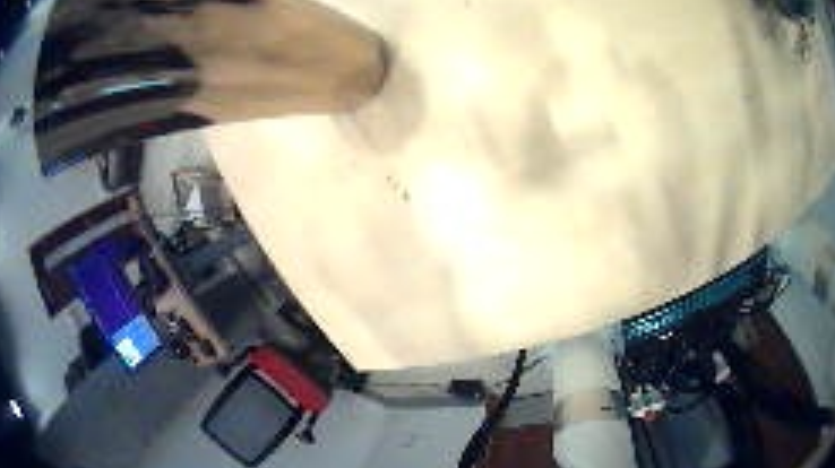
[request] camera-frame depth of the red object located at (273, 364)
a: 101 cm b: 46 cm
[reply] a
